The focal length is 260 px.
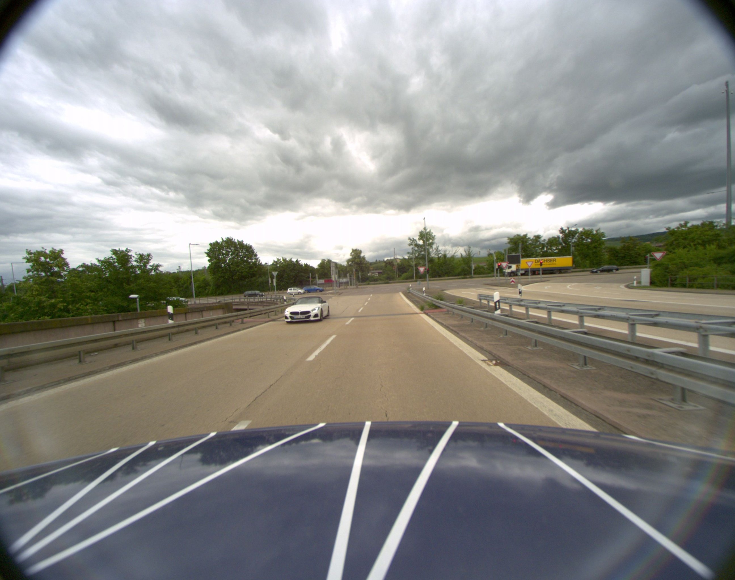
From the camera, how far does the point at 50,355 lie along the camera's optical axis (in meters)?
5.19

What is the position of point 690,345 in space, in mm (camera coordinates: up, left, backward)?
(-1090, -6652, -5349)

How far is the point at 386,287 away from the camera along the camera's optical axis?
162 feet

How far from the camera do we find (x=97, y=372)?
5.73 m

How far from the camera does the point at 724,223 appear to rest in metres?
34.1

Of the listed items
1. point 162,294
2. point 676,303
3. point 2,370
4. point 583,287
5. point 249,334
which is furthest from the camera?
point 162,294

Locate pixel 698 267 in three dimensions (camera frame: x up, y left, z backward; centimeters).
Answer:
(218, -2829, -2215)

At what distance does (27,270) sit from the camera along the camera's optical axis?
2363 centimetres

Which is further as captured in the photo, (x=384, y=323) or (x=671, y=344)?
(x=384, y=323)

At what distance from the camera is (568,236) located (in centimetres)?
6275

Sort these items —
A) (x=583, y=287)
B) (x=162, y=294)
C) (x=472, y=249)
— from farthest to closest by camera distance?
(x=472, y=249)
(x=162, y=294)
(x=583, y=287)

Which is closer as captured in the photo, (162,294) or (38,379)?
(38,379)

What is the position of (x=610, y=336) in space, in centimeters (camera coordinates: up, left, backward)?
(-104, -574, -615)

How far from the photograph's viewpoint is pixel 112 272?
29.2 meters

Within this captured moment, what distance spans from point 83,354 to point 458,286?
40753mm

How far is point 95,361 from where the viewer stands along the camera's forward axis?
6.80 metres

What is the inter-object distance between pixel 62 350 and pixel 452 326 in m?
10.3

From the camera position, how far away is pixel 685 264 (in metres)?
23.4

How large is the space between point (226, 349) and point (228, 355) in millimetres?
944

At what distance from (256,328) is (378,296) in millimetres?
21327

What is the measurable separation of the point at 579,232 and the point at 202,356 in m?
78.9

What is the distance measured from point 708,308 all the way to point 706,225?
35143 mm
